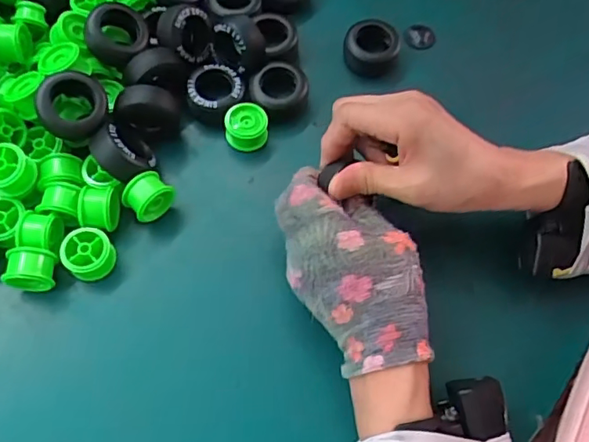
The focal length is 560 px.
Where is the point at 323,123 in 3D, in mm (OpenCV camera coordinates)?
(24, -82, 467)

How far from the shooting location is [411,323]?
1.078ft

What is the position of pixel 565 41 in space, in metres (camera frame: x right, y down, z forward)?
(0.244, -0.162, 0.500)

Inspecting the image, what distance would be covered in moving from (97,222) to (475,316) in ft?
0.959

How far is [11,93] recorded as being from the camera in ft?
1.356

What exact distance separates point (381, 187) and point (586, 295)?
176 millimetres

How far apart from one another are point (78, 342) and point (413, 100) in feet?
0.931

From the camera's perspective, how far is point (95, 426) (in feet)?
1.234

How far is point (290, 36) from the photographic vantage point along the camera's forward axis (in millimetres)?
480

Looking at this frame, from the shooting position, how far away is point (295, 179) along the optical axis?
37.6 centimetres

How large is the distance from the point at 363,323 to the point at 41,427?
0.741ft

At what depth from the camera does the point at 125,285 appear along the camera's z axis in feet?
1.347

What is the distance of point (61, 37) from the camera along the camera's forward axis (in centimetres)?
42.3

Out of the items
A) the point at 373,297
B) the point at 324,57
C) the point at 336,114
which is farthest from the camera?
the point at 324,57

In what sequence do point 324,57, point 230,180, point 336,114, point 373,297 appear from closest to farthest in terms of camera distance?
point 373,297
point 336,114
point 230,180
point 324,57

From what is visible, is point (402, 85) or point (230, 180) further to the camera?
point (402, 85)

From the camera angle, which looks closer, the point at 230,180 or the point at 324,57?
the point at 230,180

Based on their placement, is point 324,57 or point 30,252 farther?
point 324,57

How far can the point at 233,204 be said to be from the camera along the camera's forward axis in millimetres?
436

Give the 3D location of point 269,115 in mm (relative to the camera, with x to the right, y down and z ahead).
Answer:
(-20, -85, 449)

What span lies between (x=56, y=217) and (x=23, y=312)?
7.0 centimetres

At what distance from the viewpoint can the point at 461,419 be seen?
1.109 feet

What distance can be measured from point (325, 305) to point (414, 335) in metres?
0.058
